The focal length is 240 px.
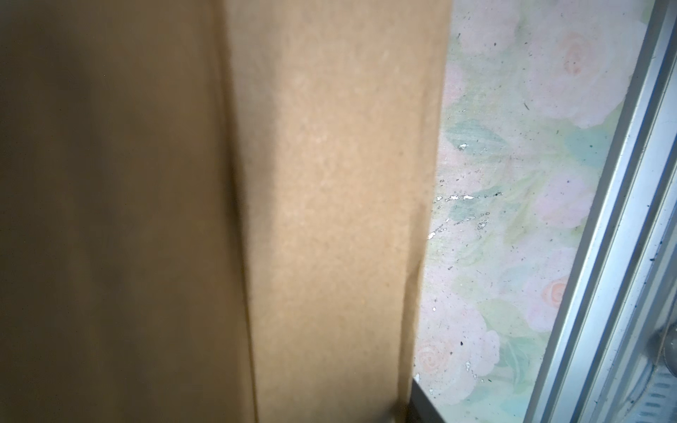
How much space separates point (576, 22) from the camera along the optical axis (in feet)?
0.599

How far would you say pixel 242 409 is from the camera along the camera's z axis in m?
0.066

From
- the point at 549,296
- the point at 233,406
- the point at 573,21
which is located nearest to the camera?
the point at 233,406

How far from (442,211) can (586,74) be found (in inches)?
5.72

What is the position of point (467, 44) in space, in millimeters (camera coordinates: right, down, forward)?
(109, -138, 188)

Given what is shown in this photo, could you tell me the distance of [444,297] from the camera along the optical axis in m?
0.232

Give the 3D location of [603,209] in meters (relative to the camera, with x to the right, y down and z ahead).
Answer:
(0.241, -0.018, 0.209)

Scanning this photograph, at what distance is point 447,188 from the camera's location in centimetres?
21.1

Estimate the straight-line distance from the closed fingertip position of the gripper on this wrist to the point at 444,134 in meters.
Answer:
0.194

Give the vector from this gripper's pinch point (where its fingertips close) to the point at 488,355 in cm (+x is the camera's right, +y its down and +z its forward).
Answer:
(16.5, 6.8, 14.8)

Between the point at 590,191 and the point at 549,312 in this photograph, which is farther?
the point at 549,312

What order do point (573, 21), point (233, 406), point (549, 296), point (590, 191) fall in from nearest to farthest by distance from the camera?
point (233, 406) → point (573, 21) → point (590, 191) → point (549, 296)

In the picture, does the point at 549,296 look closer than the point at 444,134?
No

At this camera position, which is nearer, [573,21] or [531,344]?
[573,21]

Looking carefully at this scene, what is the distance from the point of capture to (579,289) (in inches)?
8.83

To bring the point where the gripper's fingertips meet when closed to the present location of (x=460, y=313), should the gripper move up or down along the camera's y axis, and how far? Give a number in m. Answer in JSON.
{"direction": "down", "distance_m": 0.025}

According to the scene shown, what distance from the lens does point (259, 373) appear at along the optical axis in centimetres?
6.1

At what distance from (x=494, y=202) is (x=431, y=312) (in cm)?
11.2

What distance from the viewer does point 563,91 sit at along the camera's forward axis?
19.2 centimetres

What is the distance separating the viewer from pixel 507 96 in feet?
0.637

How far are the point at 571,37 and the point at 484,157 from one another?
0.100 meters

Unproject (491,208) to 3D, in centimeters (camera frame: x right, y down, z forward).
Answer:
(14.6, -1.9, 21.3)

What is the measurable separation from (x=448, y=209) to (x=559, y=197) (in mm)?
95

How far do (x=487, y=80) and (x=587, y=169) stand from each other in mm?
114

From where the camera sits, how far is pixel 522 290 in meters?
0.227

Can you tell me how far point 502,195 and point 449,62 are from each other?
11.5cm

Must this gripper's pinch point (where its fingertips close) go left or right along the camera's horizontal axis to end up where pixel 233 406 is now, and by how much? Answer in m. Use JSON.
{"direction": "left", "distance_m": 0.026}
